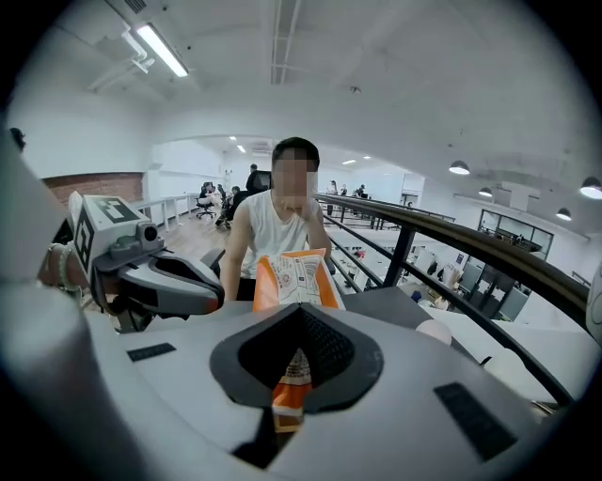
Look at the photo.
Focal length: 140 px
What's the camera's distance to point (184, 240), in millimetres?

around 2446 millimetres

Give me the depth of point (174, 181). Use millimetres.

around 3105 millimetres

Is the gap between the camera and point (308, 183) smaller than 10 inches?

no

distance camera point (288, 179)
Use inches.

around 20.5 inches

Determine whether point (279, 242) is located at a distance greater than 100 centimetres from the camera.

no

